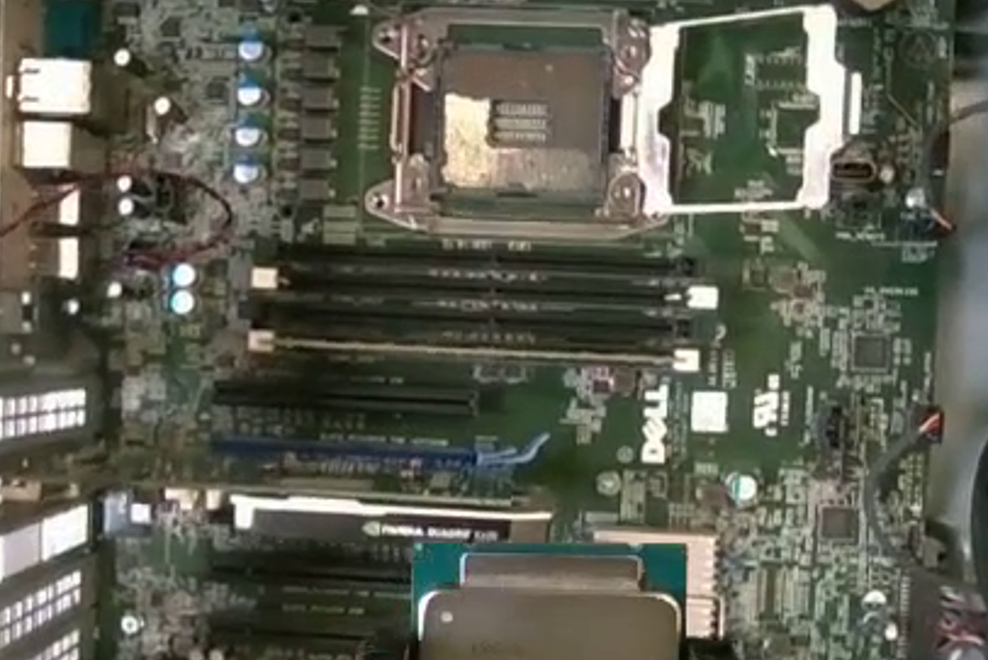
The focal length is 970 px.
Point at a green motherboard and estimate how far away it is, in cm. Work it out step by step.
Location: (534, 235)
Edges: (110, 304), (935, 304)
Apparent size = 935 − 110 = 825 px
True size ≈ 28.4 cm
Distance = focal length × true size ÷ apparent size = 970 × 28.4 ÷ 825 = 33.4 cm
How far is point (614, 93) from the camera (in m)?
0.324
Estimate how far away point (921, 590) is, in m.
0.322
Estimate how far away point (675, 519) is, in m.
0.331
